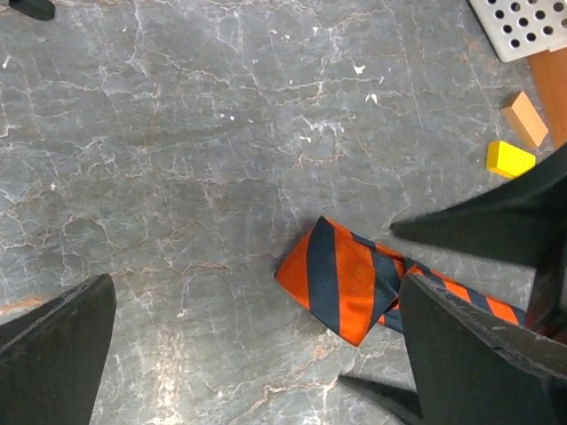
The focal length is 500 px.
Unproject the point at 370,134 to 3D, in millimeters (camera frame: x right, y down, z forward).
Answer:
(67, -60, 387)

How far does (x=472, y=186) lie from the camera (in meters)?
0.438

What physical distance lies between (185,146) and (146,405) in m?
0.159

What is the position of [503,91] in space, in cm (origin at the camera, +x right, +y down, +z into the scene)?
(20.3, -11.2, 46.8)

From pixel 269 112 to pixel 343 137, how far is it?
0.209ft

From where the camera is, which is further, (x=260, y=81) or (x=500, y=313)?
(x=500, y=313)

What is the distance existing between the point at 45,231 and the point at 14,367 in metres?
0.202

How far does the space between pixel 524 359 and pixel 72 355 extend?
9.5 cm

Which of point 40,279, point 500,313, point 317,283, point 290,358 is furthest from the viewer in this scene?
point 500,313

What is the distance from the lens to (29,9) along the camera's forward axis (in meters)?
0.265

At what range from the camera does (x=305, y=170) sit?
1.165 feet

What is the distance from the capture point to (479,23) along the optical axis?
45.9cm

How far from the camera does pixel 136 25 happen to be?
302 millimetres

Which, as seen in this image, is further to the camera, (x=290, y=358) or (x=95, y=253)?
(x=290, y=358)

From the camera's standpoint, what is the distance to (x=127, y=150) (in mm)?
294

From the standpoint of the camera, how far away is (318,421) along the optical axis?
34.5 centimetres

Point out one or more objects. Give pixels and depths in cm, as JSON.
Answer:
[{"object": "yellow block", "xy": [510, 159], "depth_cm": 44.8}]

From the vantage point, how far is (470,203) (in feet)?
0.812
